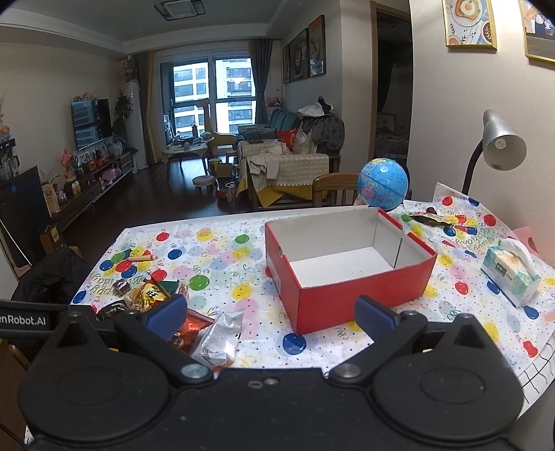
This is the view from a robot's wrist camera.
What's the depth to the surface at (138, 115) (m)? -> 3.928
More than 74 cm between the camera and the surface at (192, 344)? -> No
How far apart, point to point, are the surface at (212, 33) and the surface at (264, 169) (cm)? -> 331.3
